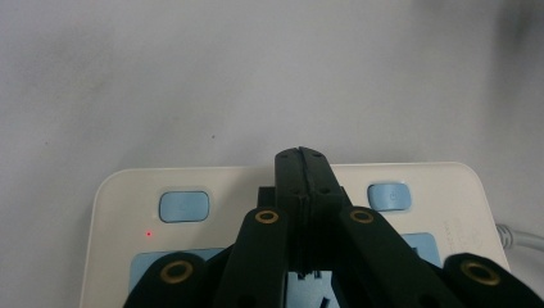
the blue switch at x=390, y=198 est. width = 1.1 centimetres
